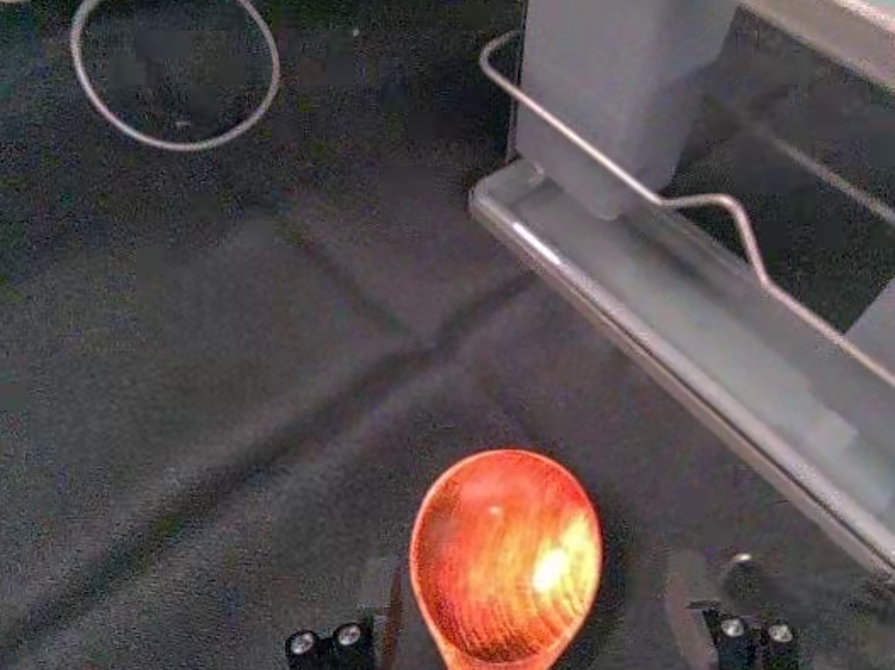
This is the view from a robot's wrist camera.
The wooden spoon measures six centimetres across.
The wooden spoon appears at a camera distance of twenty-two centimetres.
